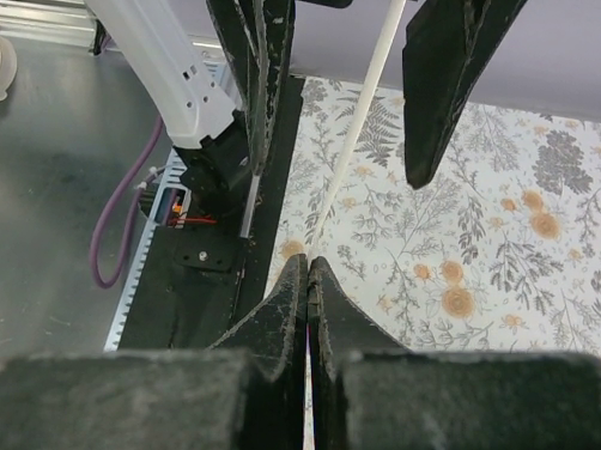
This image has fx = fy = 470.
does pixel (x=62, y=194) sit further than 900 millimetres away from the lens No.
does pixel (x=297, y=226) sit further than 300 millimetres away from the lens Yes.
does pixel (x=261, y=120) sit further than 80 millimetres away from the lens Yes.
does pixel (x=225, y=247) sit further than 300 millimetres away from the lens Yes.
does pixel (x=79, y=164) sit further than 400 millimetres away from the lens Yes.
